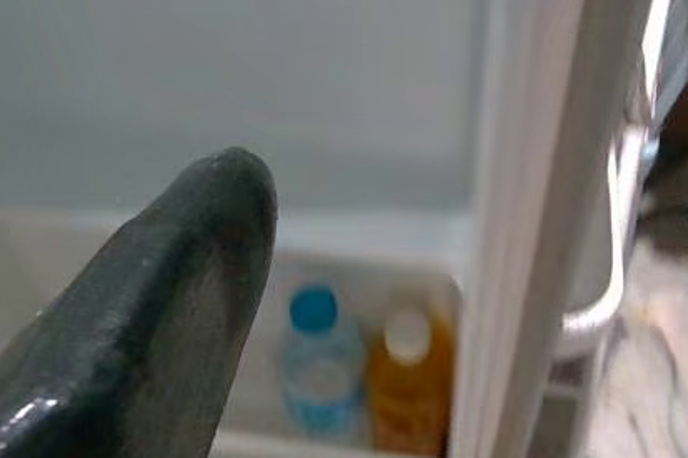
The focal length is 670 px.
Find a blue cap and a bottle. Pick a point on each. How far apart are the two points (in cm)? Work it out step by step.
Blue cap: pixel (312, 312), depth: about 43.1 cm
Bottle: pixel (324, 357), depth: about 44.7 cm
Gap across the image: about 3.4 cm
Depth gap = 44.7 - 43.1 = 1.6 cm
Straight-line distance = sqrt(gap across the image^2 + depth gap^2) = sqrt(3.4^2 + 1.6^2) = 3.8 cm
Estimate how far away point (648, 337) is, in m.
0.979
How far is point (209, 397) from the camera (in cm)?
7.8
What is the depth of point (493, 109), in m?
0.233
